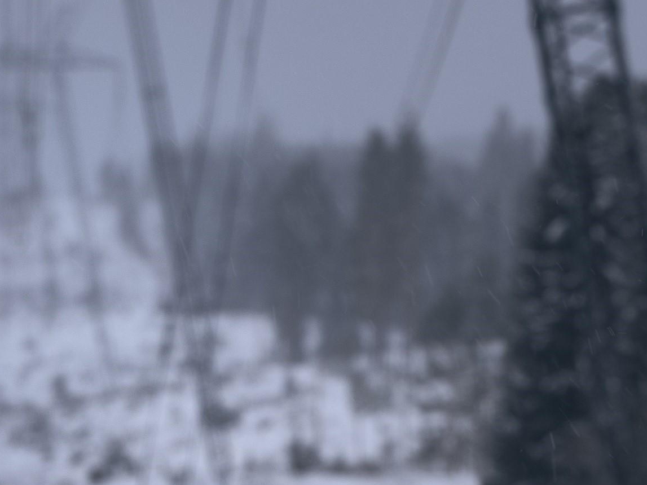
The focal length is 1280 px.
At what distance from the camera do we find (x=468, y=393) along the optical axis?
66.6 meters

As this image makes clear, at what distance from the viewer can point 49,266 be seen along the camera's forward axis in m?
79.9

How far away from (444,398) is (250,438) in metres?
12.5

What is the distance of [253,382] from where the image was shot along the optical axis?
73.2 m

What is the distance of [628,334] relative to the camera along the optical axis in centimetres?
3157

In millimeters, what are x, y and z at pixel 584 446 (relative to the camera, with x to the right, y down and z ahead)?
(6739, 5275, 32674)

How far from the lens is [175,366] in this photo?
67.3 m

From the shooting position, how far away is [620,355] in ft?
48.7

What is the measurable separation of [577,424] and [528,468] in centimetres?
175

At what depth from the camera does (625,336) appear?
95.8 feet

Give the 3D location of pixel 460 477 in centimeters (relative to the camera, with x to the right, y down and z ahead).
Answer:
(555, 956, 5150)

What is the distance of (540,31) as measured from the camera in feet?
48.9

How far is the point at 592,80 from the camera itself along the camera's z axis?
50.2 feet

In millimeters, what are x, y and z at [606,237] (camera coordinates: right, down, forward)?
(6542, -100, 29397)
